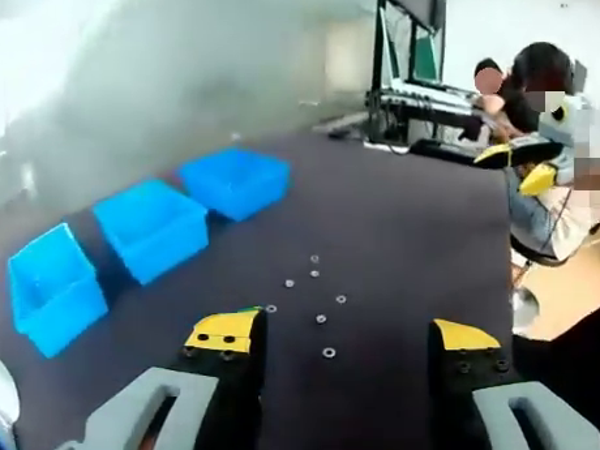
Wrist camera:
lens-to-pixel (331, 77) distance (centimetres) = 105
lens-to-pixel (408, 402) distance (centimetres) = 16
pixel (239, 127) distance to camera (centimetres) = 76
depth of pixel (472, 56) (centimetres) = 254
